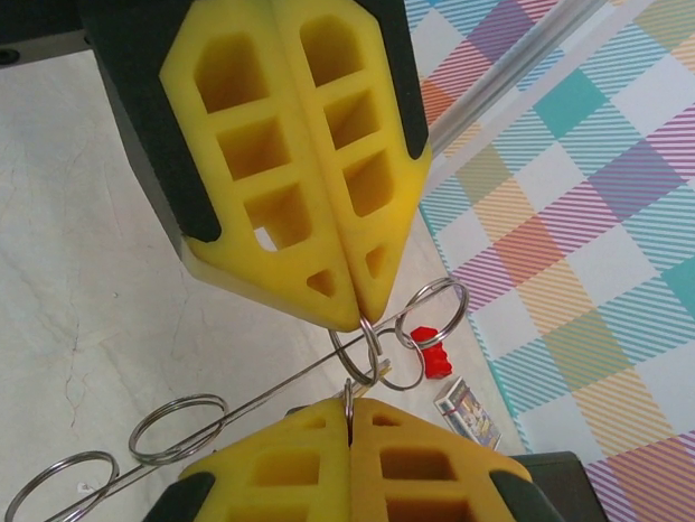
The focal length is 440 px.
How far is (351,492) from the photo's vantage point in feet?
0.194

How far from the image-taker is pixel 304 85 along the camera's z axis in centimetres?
7.4

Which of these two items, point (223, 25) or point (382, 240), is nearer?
point (223, 25)

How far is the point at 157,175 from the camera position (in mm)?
65

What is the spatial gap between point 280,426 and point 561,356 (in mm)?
649

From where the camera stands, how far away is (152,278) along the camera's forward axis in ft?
1.211

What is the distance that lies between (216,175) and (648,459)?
0.656 m

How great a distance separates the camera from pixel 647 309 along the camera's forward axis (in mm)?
570

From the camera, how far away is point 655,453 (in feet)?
1.741

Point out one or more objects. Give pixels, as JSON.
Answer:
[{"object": "keyring", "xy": [376, 345]}]

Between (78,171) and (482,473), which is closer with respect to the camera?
(482,473)

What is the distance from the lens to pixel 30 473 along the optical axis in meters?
0.244

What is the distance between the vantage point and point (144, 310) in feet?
1.139

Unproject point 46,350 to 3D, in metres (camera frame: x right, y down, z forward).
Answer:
(-0.198, 0.058, 0.284)

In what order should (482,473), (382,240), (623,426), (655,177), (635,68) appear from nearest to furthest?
(482,473) → (382,240) → (623,426) → (655,177) → (635,68)

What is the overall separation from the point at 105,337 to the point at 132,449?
0.084 meters

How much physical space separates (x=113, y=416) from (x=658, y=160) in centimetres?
70.0

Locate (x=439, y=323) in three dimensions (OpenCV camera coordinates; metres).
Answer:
(0.134, 0.091, 0.644)
